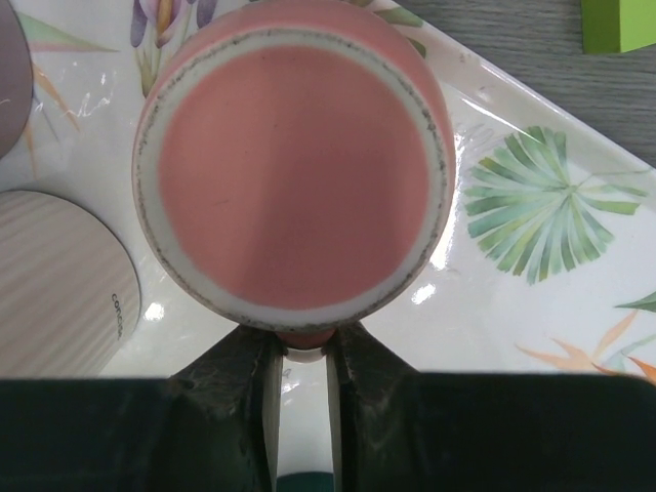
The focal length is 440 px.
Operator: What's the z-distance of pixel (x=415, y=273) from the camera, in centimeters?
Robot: 9.3
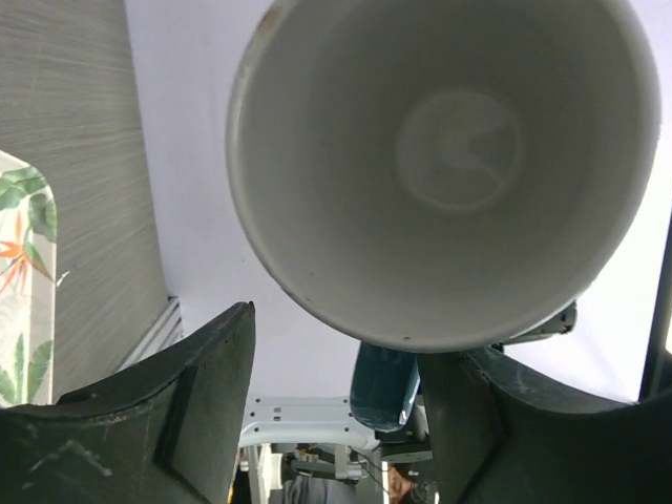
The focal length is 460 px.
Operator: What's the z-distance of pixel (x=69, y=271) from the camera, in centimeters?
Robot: 49.8
